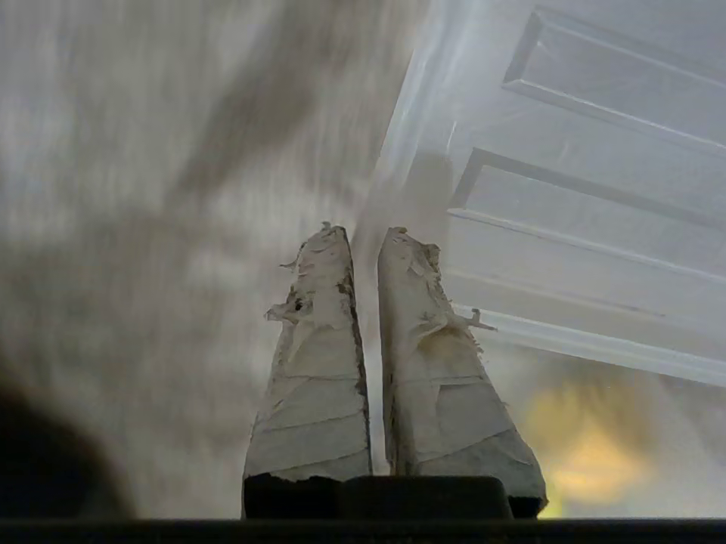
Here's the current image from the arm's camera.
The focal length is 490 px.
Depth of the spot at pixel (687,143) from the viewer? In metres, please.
0.185 metres, roughly.
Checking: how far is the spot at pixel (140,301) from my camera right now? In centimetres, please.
Looks like 27.1 centimetres.
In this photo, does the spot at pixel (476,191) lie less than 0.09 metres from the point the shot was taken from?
No
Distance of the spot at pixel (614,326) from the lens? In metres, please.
Estimated at 0.242 metres.
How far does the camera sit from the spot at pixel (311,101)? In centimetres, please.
Around 18.7 centimetres.
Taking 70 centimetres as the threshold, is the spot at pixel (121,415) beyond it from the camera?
No
